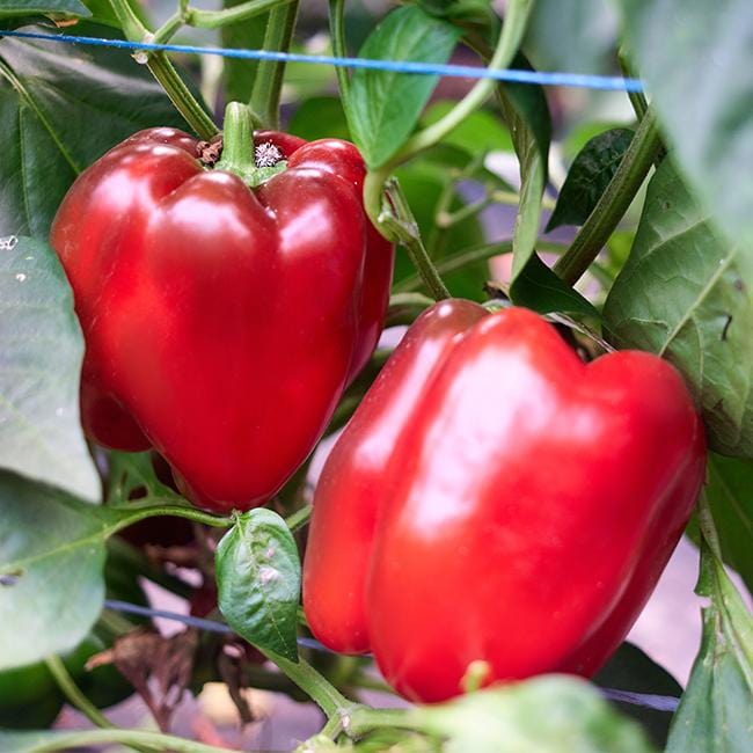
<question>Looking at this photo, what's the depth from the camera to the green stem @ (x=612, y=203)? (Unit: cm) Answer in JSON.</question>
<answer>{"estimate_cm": 43}</answer>
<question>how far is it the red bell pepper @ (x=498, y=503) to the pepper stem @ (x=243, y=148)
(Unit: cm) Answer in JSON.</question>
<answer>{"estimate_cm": 12}</answer>
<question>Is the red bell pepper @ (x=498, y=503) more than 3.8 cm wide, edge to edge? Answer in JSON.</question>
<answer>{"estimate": true}</answer>
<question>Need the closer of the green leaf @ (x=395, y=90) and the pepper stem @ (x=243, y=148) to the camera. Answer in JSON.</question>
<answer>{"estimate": "green leaf"}</answer>
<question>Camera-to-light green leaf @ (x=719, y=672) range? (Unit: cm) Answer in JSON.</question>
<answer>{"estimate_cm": 41}</answer>
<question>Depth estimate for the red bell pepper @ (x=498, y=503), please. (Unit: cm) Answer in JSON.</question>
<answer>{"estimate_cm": 37}</answer>
